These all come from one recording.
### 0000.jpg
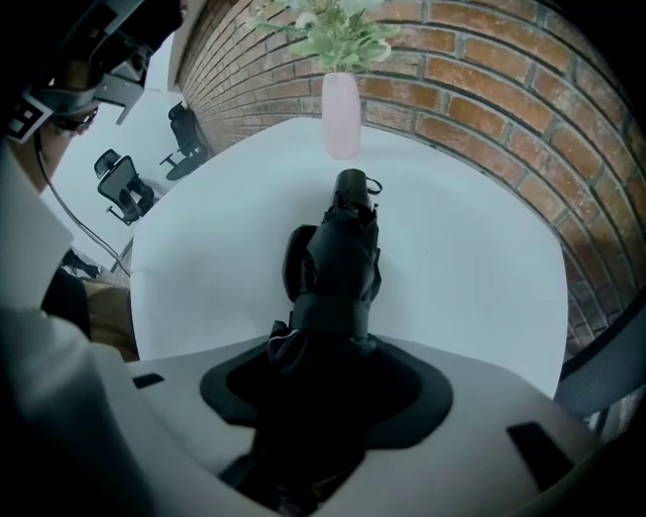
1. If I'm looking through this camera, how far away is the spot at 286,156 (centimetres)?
Around 24.9 cm
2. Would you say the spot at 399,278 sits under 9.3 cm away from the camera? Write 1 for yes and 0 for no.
0
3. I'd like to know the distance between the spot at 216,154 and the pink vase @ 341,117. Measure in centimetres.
Around 204.3 cm
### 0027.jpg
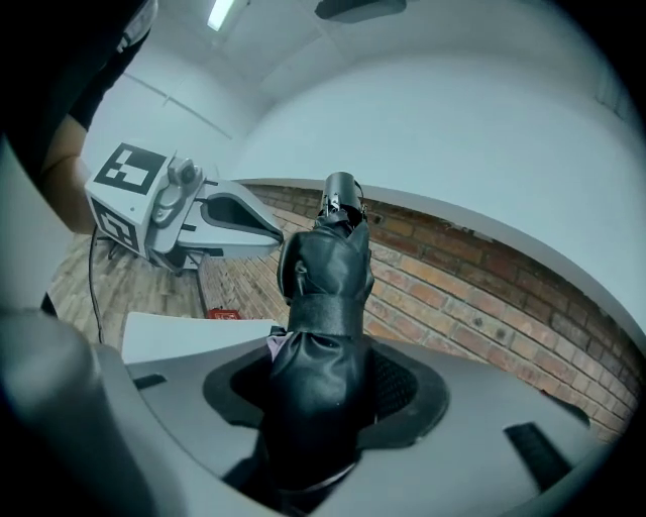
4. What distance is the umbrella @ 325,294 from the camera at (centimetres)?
Around 8.6 cm
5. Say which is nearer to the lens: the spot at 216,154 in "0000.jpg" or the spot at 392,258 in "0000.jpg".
The spot at 392,258 in "0000.jpg"
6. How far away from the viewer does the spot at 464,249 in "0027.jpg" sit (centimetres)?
Around 36.9 cm
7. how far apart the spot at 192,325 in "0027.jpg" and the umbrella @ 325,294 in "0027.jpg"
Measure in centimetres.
Around 57.3 cm
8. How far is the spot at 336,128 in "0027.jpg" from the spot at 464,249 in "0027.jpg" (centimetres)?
Around 77.1 cm
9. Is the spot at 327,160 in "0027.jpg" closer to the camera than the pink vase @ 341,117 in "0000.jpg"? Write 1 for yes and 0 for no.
0
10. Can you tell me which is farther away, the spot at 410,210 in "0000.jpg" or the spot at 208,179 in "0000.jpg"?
The spot at 208,179 in "0000.jpg"
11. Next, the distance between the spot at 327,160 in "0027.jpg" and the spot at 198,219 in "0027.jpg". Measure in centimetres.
Around 62.9 cm
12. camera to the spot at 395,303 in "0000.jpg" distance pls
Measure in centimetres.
Around 11.6 cm
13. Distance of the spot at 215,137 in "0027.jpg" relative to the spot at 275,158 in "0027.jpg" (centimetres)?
Around 177.6 cm
